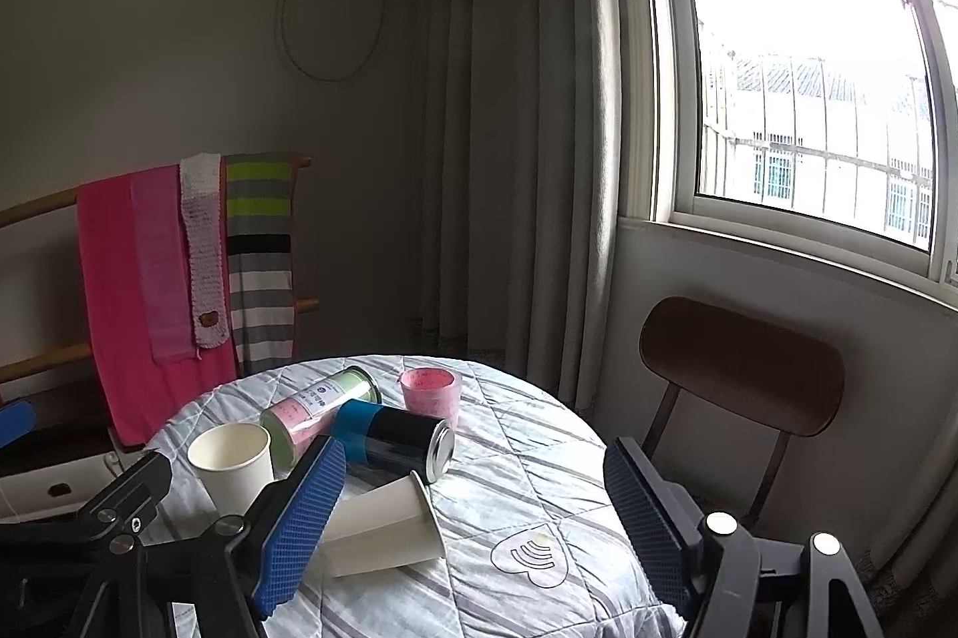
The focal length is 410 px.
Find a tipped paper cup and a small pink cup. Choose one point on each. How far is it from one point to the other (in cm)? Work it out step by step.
Tipped paper cup: at (387, 530), depth ≈ 26.0 cm
Small pink cup: at (430, 390), depth ≈ 43.8 cm
Offset across the image ≈ 7.8 cm
Depth offset = 43.8 - 26.0 = 17.8 cm
Distance = √(offset across the image² + depth offset²) = √(7.8² + 17.8²) = 19.4 cm
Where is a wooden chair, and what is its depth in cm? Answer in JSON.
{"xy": [741, 367], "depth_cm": 65.7}
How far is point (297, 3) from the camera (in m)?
1.10
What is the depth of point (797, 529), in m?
0.58
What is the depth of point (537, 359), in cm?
109.2
